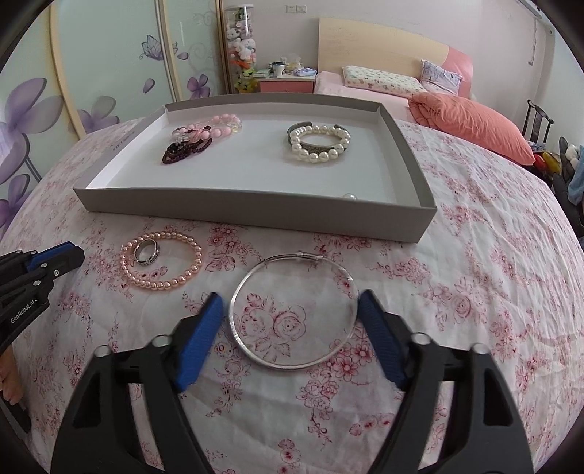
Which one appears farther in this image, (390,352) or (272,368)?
(272,368)

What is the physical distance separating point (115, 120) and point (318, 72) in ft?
5.243

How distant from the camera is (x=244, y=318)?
0.114 metres

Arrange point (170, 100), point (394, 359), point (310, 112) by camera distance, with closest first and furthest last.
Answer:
point (394, 359) < point (310, 112) < point (170, 100)

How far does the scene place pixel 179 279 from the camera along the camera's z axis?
0.125 m

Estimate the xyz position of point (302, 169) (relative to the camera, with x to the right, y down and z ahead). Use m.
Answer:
(0.010, -0.059, 0.191)

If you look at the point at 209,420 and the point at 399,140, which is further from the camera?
the point at 399,140

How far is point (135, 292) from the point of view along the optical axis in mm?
120

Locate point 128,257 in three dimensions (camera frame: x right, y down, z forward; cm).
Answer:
(-12.3, 1.6, 13.7)

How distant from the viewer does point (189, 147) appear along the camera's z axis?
21.4cm

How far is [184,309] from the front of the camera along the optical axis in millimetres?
115

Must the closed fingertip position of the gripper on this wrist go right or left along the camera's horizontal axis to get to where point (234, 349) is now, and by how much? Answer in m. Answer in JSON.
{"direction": "left", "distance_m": 0.031}

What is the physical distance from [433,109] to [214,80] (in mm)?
1723

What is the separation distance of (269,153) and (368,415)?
8.69 inches

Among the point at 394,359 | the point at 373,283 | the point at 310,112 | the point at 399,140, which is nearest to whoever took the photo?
the point at 394,359

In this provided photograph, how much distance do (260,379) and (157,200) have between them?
0.135 meters

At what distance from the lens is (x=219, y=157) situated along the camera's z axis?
0.208 meters

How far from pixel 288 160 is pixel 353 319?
14.9 cm

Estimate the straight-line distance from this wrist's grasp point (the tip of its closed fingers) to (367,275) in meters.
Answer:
0.046

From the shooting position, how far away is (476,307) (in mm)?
108

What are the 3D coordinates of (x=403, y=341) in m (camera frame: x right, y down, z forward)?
(0.042, 0.039, 0.070)

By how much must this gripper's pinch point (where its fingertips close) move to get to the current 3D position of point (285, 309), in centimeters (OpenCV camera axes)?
(-0.5, 0.3, -1.2)

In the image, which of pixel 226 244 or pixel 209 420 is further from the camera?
pixel 226 244

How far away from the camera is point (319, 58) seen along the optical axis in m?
1.461

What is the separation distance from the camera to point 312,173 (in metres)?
0.188

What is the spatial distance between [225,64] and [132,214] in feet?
7.221

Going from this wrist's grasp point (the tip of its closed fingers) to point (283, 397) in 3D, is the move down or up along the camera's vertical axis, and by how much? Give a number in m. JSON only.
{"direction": "down", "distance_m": 0.041}
